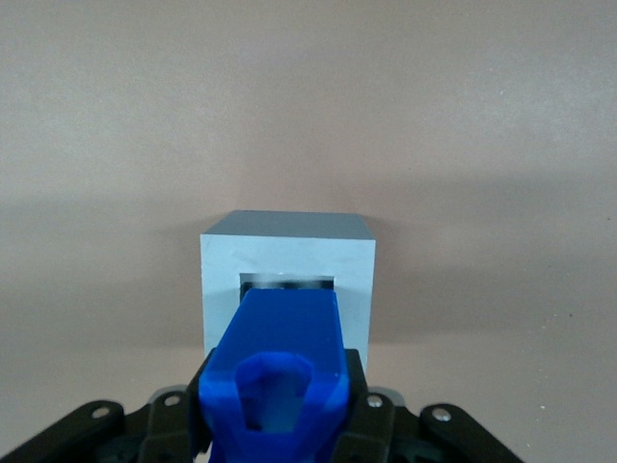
What depth does the camera see the surface at (521,283) at, in cm? Just the number.
=> 27.9
Tell me how far into the scene the surface at (37,20) sits, measured from the camera. Answer in cm. Just the number.
=> 24.1
How far back from the lens is the surface at (349,65), in cm? Just the number.
=> 24.6
Tell me how far into the scene the surface at (326,418) sits, measured from the camera. Answer in cm. Just the number.
=> 11.1
Checking: how far is the surface at (527,61) from my camera right now, in cm? Just the number.
=> 24.6
Depth estimate for the surface at (282,22), please. Answer in cm. Just the number.
=> 24.1
camera to the surface at (535,26) distance pls
Answer in cm. Just the number.
=> 24.1
